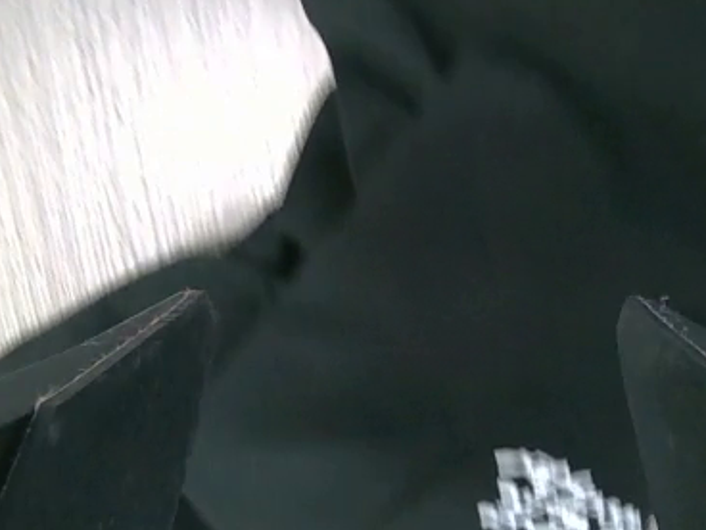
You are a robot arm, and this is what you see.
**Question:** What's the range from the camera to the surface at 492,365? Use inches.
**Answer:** About 7.8 in.

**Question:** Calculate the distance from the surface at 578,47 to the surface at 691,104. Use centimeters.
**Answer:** It comes to 3.6 cm.

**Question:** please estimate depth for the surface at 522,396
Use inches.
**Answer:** It's about 7.7 in away.

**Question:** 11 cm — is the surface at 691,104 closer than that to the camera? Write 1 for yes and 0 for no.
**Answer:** 0

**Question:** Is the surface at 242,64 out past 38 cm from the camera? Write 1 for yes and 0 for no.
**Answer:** 0

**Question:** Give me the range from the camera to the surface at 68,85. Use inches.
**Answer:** About 11.0 in.

